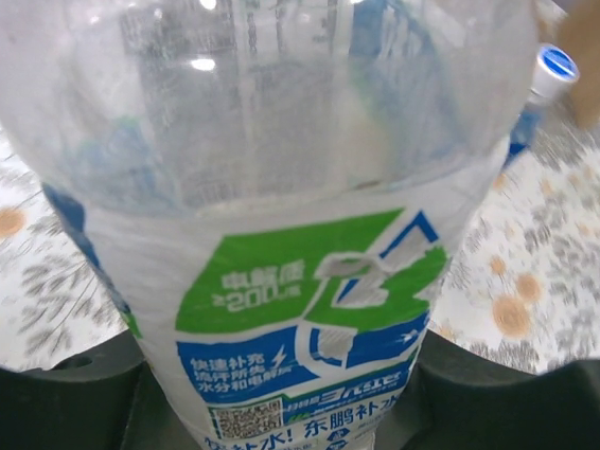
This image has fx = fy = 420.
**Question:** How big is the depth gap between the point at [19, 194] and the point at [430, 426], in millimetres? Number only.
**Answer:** 306

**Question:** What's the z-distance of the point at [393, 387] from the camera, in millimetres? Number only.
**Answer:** 73

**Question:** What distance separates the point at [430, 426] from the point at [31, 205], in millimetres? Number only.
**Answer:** 405

